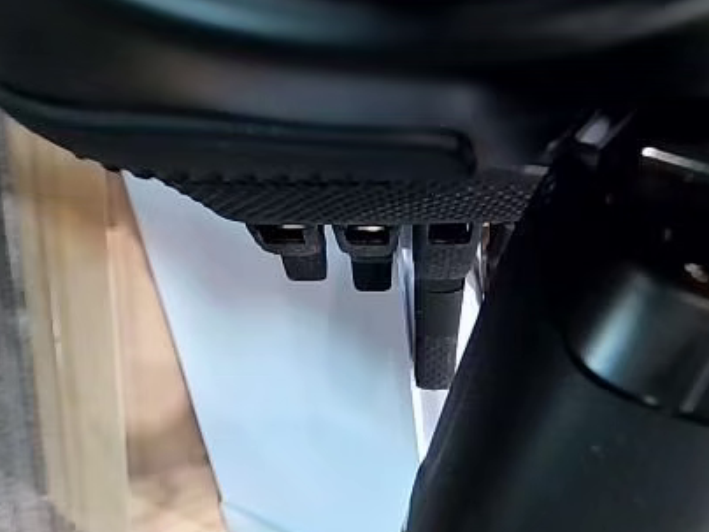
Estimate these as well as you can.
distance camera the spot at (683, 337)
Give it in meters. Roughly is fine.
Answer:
Approximately 0.05 m
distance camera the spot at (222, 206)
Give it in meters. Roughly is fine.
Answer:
Approximately 0.09 m
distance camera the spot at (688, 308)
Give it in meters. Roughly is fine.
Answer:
Approximately 0.04 m
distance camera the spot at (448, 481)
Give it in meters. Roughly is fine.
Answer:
Approximately 0.07 m
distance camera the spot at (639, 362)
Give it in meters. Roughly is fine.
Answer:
Approximately 0.05 m
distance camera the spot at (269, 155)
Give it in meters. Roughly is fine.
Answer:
Approximately 0.06 m
